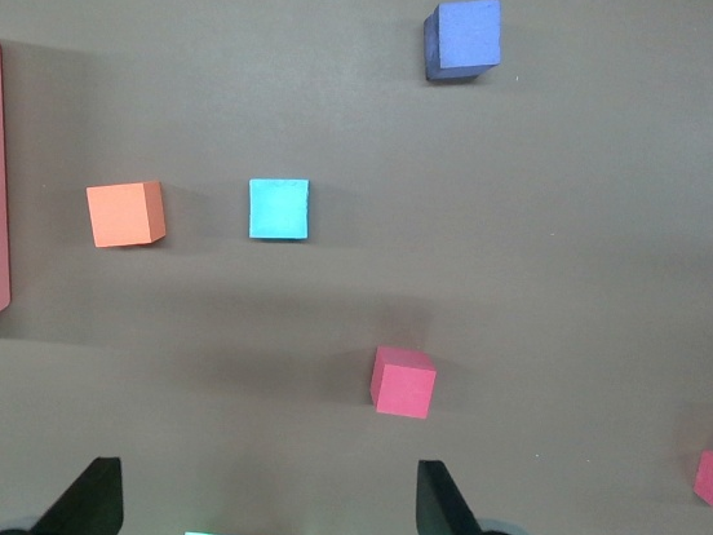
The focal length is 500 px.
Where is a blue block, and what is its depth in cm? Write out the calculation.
Location: (280, 207)
Opposite edges: (279, 178), (279, 241)
Size in pixels = 241 - 178 = 63 px
True size ≈ 6.4 cm
Distance = focal length * true size / size in pixels = 500 * 6.4 / 63 = 50.8 cm
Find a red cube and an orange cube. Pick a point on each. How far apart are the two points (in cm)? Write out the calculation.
Red cube: pixel (403, 383), depth ≈ 55.8 cm
Orange cube: pixel (128, 213), depth ≈ 51.8 cm
Difference in the image plane ≈ 34.6 cm
Depth difference = 55.8 - 51.8 = 4.0 cm
Straight-line distance = sqrt(difference in the image plane^2 + depth difference^2) = sqrt(34.6^2 + 4.0^2) = 34.8 cm
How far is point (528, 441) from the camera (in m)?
0.64
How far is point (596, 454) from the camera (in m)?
0.64
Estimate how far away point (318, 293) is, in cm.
59.7
